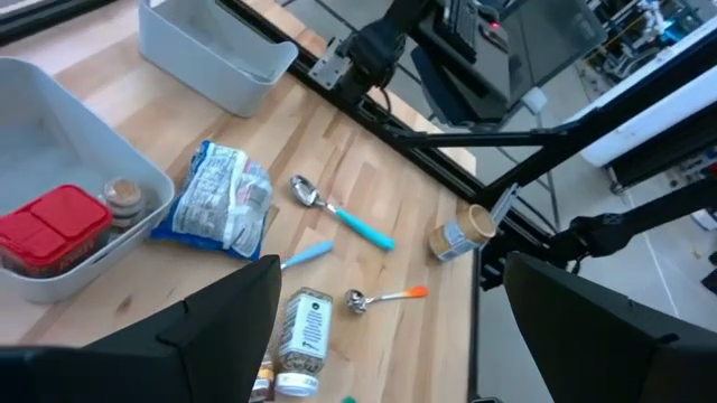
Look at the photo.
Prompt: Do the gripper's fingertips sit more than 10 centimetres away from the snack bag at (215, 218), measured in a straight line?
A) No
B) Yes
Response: B) Yes

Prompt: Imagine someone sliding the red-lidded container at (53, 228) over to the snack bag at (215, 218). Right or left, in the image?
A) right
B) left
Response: A) right

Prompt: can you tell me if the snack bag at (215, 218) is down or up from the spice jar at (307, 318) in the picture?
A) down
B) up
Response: B) up

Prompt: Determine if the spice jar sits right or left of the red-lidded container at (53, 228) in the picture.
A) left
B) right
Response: B) right

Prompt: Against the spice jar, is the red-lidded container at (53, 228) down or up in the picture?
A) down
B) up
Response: B) up

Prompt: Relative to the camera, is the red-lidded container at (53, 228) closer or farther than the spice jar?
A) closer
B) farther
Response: A) closer

